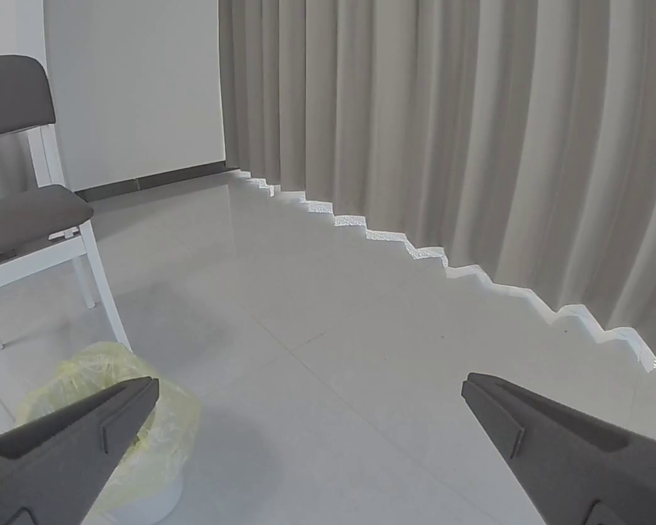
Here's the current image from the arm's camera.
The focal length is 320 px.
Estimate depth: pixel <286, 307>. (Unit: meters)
1.017
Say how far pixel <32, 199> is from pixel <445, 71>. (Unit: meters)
1.277
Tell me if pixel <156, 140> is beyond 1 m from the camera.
Yes
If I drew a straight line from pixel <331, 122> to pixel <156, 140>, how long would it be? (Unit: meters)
1.251
